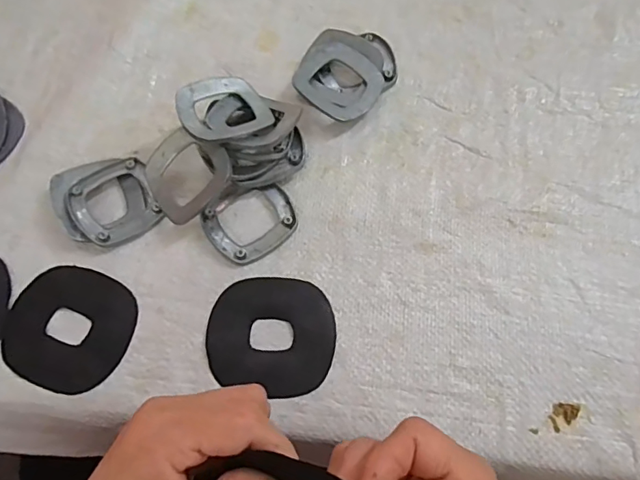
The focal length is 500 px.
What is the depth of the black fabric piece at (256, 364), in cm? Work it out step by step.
Endpoints: (205, 337), (336, 337)
Real span: about 8.5 cm
Apparent span = 336 - 205 = 131 px
Depth = focal length * real span / apparent span = 500 * 8.5 / 131 = 32.4 cm
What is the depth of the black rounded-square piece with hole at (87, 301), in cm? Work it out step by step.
Endpoints: (1, 330), (134, 330)
Real span: about 8.7 cm
Apparent span = 134 - 1 = 133 px
Depth = focal length * real span / apparent span = 500 * 8.7 / 133 = 32.7 cm
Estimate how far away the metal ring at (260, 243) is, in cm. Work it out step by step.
Endpoints: (215, 248), (285, 192)
Real span: about 6.3 cm
Apparent span = sqrt((285 - 215)^2 + (248 - 192)^2) = 90 px
Depth = focal length * real span / apparent span = 500 * 6.3 / 90 = 35.0 cm
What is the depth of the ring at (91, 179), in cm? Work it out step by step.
Endpoints: (58, 217), (147, 183)
Real span: about 6.7 cm
Apparent span = sqrt((147 - 58)^2 + (217 - 183)^2) = 95 px
Depth = focal length * real span / apparent span = 500 * 6.7 / 95 = 35.3 cm
